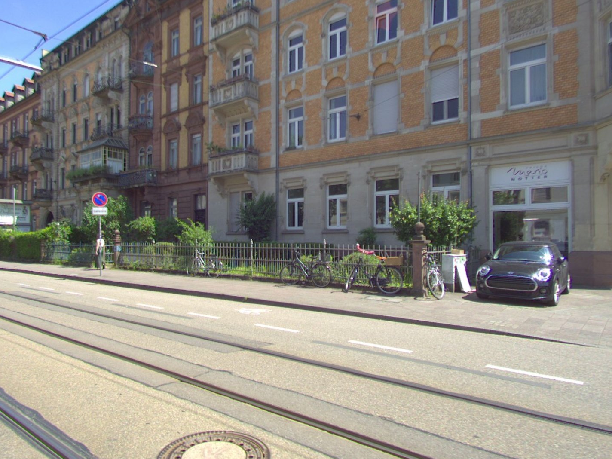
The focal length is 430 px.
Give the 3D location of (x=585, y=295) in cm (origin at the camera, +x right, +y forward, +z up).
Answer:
(675, 1116, -157)

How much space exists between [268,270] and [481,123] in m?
9.36

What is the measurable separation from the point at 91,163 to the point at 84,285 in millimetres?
18503

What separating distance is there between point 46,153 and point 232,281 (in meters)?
33.4

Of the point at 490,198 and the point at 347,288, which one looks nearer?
the point at 347,288

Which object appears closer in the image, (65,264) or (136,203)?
(65,264)

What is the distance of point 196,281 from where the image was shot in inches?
569

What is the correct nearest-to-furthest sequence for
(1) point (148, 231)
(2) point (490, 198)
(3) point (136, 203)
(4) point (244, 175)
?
(2) point (490, 198) → (1) point (148, 231) → (4) point (244, 175) → (3) point (136, 203)

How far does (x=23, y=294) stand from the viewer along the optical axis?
11.3m

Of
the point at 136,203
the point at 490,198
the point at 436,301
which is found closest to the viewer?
the point at 436,301

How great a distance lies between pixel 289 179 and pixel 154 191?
1144 centimetres

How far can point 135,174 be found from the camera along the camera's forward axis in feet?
93.3

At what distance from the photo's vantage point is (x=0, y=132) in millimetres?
47207

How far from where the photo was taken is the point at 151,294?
11988 millimetres

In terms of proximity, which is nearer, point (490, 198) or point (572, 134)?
point (572, 134)

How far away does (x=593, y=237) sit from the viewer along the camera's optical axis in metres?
14.4

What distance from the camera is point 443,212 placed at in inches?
536

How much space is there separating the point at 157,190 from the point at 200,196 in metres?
3.74

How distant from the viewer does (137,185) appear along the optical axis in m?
27.9

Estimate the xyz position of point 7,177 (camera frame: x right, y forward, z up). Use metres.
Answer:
(-33.88, 45.61, 5.70)

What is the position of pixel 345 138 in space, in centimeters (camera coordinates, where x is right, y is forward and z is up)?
(175, 1975, 404)

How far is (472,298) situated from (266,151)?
47.7 feet

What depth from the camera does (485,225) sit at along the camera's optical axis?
1616cm
